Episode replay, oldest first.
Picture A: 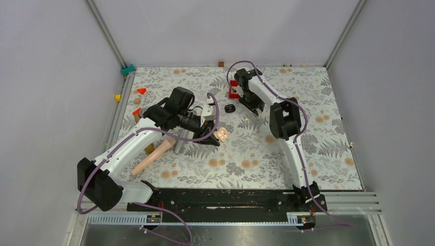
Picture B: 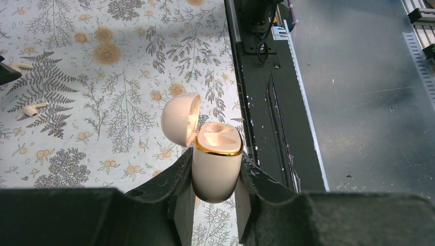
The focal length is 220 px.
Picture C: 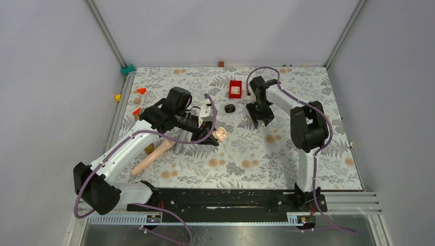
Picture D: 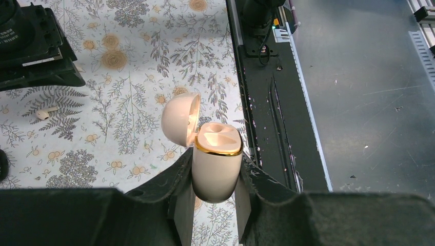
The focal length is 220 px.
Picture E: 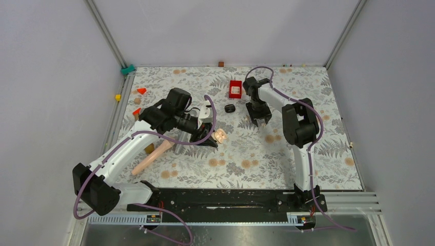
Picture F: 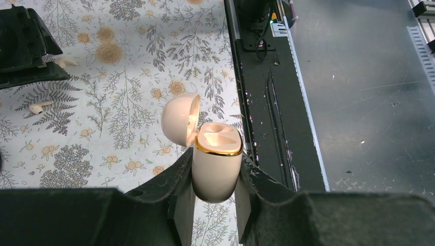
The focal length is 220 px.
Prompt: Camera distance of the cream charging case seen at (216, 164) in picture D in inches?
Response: The cream charging case seen at (216, 164) in picture D sits about 3.7 in away.

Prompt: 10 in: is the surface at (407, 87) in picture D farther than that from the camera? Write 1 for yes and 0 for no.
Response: 1

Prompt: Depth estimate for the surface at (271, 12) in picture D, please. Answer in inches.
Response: The surface at (271, 12) in picture D sits about 17.1 in away.

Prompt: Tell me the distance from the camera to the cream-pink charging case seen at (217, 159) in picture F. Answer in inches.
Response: Approximately 3.6 in.

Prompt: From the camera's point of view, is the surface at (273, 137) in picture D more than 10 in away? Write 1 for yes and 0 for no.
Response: 1

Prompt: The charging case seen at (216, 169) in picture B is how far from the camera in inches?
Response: I'd say 3.7 in.

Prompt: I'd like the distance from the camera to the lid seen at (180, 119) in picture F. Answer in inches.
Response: 3.6 in, roughly.

